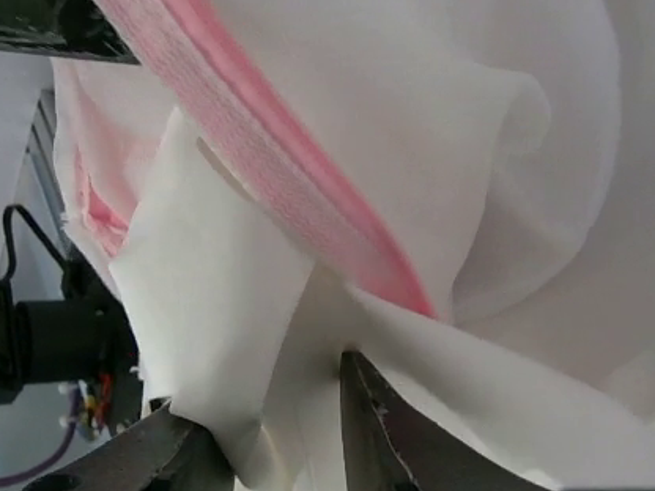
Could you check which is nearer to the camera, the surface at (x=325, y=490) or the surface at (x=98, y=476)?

surface at (x=98, y=476)

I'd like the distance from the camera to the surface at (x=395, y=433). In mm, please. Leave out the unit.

93

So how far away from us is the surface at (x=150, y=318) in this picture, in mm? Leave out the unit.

113

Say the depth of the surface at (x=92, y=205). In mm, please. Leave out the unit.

179

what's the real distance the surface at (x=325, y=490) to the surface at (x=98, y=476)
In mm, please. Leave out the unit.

81

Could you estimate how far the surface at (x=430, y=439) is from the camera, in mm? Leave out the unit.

92

